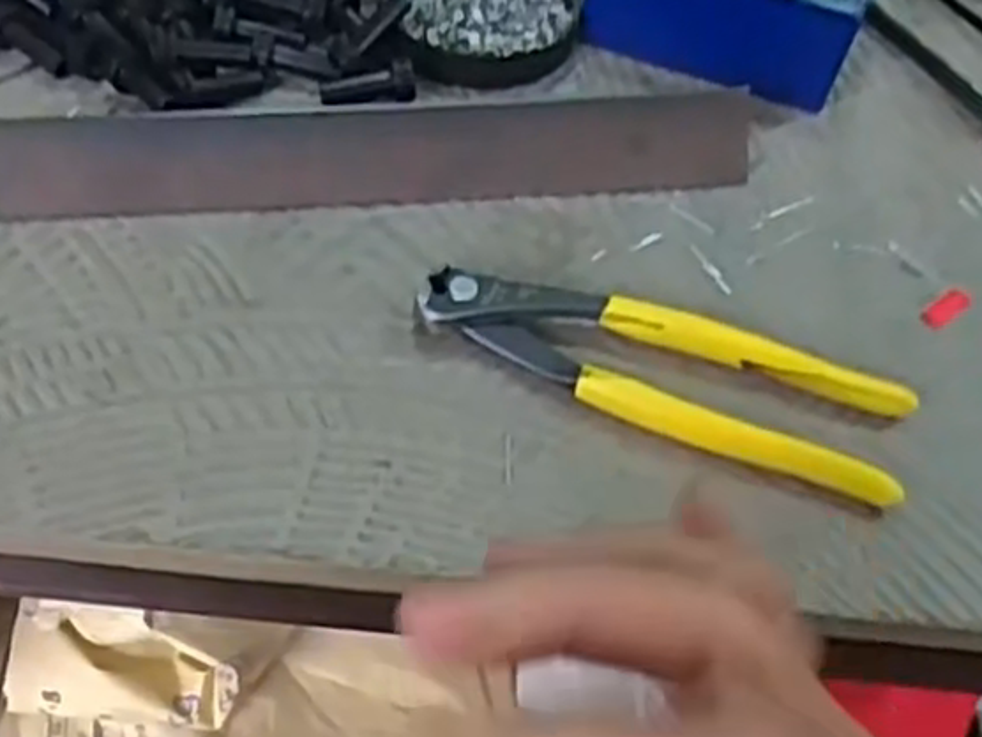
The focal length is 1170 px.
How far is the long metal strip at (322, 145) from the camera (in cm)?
43.7
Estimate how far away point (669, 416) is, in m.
0.381
